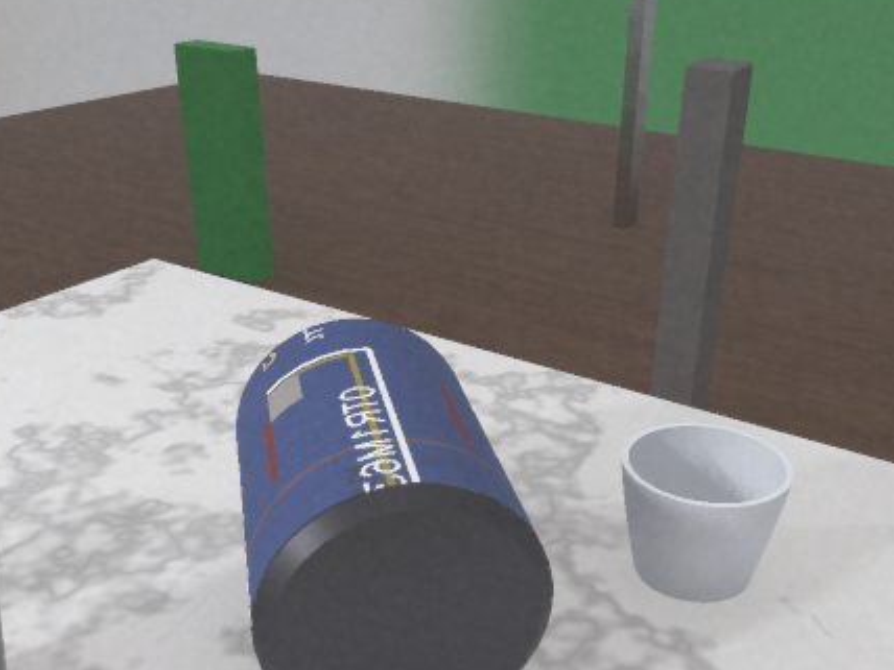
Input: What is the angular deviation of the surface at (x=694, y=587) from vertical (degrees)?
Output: About 13 degrees.
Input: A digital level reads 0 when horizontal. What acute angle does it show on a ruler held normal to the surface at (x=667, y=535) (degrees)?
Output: About 10 degrees.
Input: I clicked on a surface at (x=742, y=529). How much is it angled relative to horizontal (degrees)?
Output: About 81 degrees.
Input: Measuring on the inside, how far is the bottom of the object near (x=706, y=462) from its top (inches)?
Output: About 1.4 in.
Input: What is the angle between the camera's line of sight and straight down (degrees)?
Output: About 67 degrees.
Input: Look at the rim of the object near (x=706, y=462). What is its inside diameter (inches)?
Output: About 1.9 in.
